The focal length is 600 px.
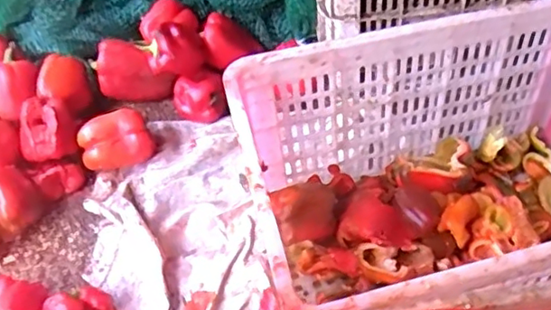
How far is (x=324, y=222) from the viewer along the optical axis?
854 millimetres

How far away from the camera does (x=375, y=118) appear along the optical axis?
33.90 inches

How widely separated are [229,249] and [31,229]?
0.998 feet

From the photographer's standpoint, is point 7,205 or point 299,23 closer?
point 7,205

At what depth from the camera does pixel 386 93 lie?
821 millimetres

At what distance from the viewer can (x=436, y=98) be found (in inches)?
33.59

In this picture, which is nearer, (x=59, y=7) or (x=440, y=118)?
(x=440, y=118)

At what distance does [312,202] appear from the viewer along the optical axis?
85.4 cm

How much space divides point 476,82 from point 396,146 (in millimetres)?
157

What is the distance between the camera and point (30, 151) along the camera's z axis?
986 millimetres

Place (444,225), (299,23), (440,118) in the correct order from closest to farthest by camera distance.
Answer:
(444,225), (440,118), (299,23)

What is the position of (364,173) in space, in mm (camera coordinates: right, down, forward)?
(143, 29, 948)

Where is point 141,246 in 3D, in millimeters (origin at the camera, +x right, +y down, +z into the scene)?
(-197, 137, 914)

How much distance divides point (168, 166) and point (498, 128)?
1.770 ft

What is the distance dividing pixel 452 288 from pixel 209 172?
547 millimetres

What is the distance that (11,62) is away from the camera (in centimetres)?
107.8

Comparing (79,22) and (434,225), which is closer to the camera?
(434,225)

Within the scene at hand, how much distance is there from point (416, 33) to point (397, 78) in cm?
7.1

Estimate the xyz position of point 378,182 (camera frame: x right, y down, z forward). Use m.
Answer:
(0.161, 0.042, 0.915)

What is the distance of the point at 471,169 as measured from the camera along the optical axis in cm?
89.9

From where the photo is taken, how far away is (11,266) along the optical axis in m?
0.931

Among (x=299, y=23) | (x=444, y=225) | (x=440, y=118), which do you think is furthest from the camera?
(x=299, y=23)

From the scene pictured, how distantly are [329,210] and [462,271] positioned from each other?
0.348 m
